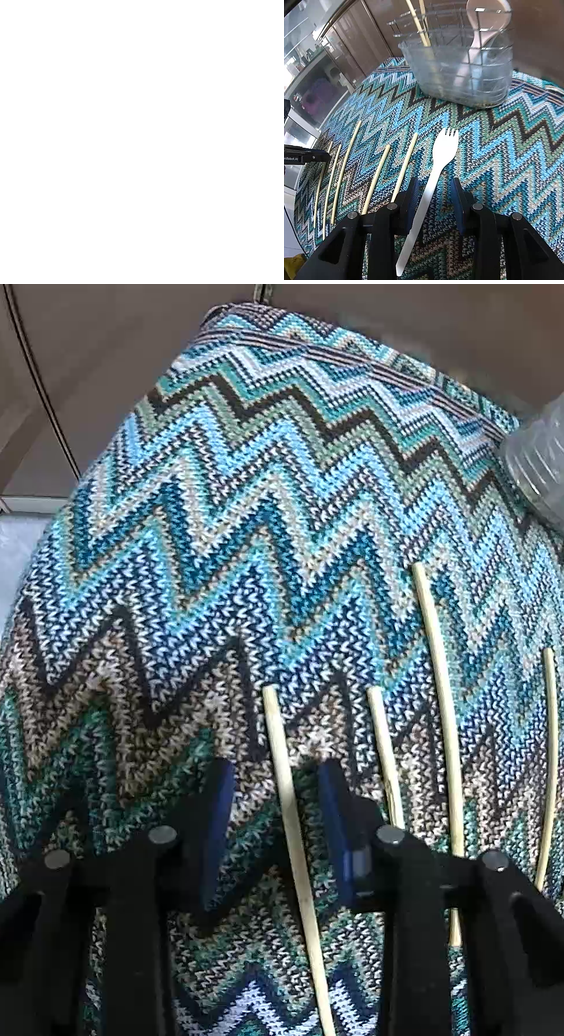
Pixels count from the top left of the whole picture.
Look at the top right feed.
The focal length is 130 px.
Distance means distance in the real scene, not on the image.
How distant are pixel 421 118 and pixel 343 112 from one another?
8.57 inches

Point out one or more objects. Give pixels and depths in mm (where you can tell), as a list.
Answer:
- pale spoon (485, 21)
- zigzag knit cloth (518, 151): 122 mm
- white spork (432, 178): 139 mm

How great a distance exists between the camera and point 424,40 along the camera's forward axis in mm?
137

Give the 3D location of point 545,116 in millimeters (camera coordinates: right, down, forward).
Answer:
(170, -37, 126)

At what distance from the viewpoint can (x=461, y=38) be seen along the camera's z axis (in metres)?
0.126

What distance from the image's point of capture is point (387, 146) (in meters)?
0.177

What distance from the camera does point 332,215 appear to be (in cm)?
15.3

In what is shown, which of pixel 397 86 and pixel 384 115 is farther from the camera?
pixel 397 86

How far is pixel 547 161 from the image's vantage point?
10.1 centimetres

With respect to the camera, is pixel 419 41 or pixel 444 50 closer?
pixel 444 50

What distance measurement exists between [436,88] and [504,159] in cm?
13.0

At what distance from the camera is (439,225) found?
11.4 centimetres

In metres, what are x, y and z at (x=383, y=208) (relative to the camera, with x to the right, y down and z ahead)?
(-0.027, 0.043, 0.074)

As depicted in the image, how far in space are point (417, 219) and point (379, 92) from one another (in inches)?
9.86

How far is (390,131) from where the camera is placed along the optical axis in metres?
0.195

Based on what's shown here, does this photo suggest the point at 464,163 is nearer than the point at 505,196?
No

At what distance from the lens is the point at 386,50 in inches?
13.38

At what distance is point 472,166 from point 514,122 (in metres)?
0.081
